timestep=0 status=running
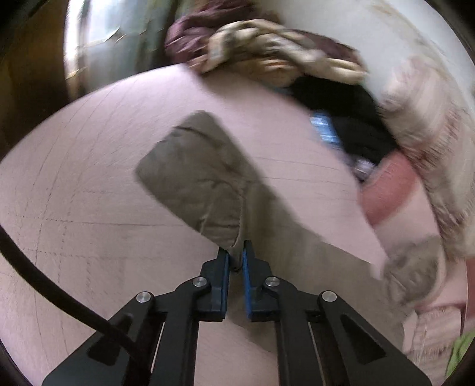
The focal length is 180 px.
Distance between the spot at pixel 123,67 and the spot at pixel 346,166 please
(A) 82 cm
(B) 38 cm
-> A
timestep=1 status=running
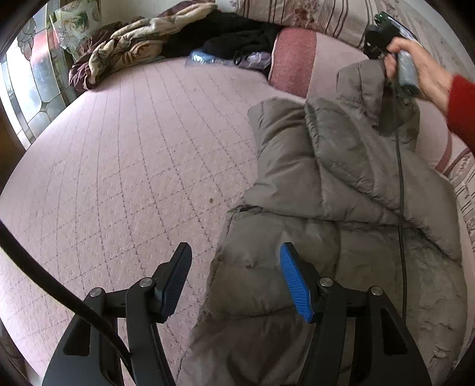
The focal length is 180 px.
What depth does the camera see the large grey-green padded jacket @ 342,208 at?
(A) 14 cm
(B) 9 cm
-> A
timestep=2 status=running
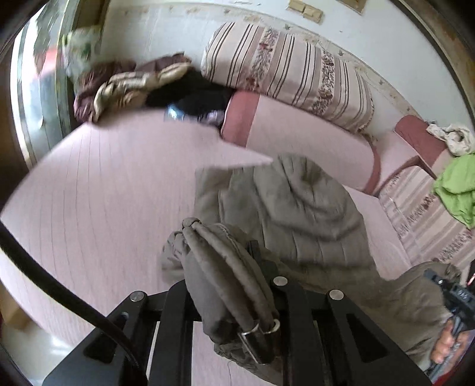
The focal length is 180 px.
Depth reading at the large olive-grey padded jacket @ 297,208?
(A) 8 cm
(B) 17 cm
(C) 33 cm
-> C
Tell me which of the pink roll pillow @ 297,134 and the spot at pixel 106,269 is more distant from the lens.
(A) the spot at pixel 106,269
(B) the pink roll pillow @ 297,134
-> B
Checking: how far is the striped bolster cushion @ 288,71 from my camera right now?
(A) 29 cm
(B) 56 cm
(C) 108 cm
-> B
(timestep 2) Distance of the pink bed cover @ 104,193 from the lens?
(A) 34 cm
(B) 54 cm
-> A
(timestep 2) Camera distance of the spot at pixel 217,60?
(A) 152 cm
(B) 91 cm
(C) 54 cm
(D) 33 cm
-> C
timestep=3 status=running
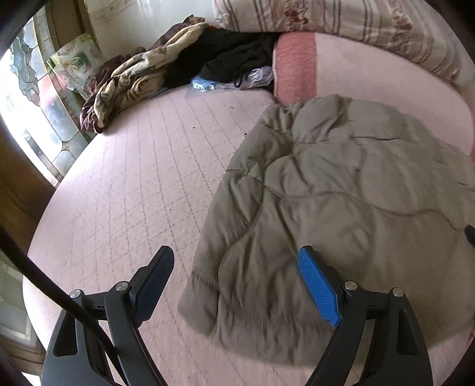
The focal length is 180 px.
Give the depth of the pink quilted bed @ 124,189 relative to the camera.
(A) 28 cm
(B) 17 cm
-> A
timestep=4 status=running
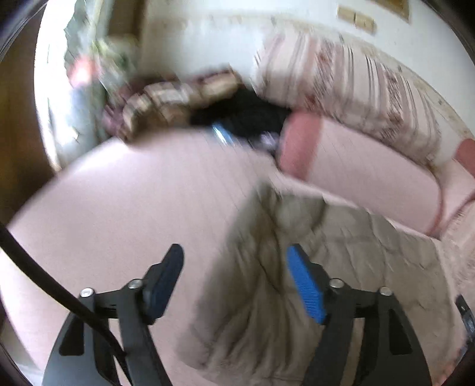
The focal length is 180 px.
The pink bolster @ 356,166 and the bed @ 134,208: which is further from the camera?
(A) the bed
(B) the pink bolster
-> B
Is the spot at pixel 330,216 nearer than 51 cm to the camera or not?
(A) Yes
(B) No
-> A
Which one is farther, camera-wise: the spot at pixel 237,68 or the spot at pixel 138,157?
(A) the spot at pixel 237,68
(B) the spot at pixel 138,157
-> A
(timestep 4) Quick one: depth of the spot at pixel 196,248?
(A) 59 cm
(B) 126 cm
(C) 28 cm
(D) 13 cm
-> C
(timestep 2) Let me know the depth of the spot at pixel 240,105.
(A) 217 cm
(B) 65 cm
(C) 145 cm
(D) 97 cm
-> B
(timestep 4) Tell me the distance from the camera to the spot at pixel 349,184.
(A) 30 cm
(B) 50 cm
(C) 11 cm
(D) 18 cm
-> B
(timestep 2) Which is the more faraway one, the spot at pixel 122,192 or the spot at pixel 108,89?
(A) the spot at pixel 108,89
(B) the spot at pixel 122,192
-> A
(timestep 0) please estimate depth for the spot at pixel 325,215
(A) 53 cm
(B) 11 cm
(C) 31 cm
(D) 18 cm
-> C
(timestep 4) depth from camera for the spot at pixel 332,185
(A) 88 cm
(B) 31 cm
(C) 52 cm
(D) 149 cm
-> C
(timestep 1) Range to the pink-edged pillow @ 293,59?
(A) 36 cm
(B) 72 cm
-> A
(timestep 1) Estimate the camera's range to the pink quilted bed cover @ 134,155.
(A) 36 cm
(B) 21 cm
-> B
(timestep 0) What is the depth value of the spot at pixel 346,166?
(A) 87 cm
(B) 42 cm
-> B
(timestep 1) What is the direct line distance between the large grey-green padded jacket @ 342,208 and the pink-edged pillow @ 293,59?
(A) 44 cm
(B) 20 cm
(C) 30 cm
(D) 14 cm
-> A
